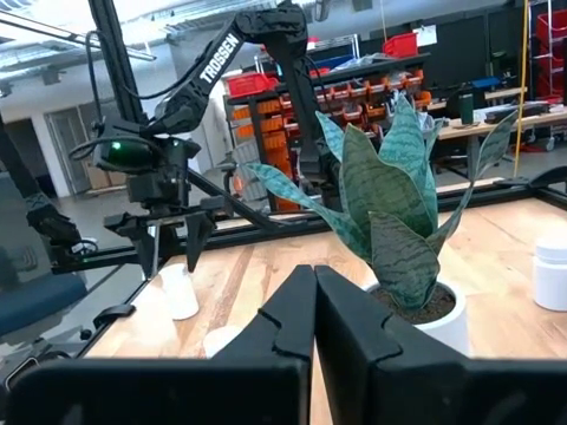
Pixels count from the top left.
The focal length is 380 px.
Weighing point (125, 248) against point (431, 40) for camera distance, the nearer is point (125, 248).
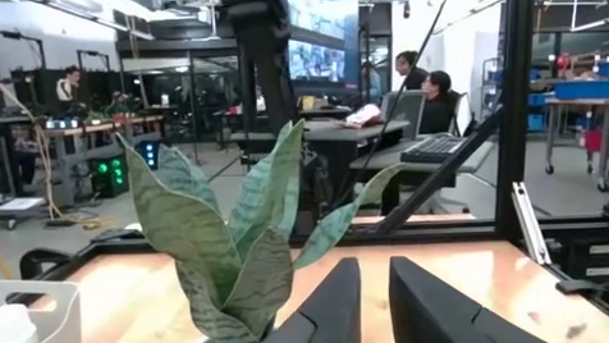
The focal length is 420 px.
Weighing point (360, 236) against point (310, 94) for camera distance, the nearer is point (360, 236).
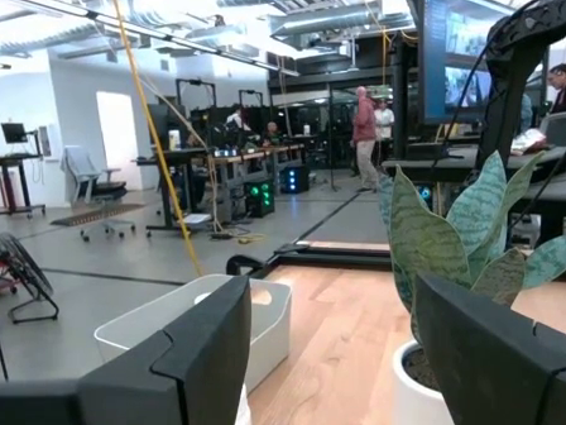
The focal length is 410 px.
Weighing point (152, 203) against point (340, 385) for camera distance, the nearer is point (340, 385).
